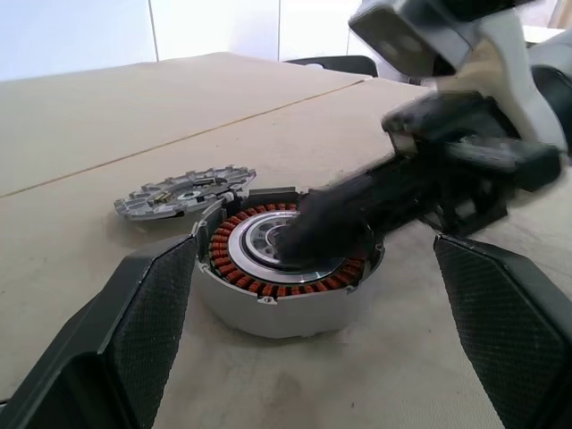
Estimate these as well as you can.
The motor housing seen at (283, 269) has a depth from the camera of 13.6 centimeters.
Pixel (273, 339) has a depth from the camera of 13.6 centimeters.
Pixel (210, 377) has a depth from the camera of 12.2 centimeters.
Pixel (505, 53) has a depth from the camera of 12.1 centimeters.
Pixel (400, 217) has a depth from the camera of 13.6 centimeters.
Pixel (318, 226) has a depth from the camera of 13.3 centimeters.
